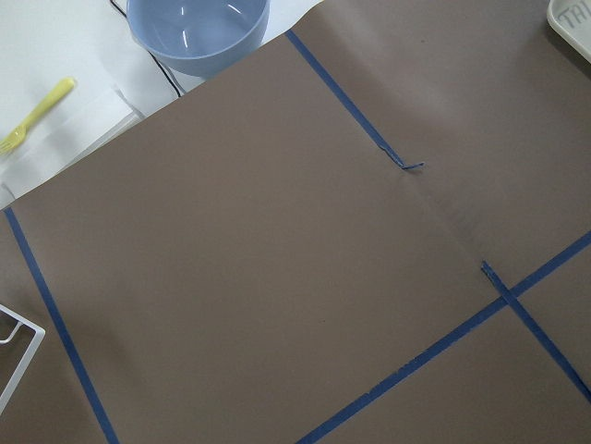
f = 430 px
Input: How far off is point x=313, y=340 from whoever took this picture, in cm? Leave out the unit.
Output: 43
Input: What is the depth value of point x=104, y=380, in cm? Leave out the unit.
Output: 44
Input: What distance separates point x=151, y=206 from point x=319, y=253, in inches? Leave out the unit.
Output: 8
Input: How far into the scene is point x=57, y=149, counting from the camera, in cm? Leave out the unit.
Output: 60
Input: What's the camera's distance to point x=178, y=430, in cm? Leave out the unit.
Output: 42
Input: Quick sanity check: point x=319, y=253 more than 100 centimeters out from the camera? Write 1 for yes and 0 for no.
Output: 0
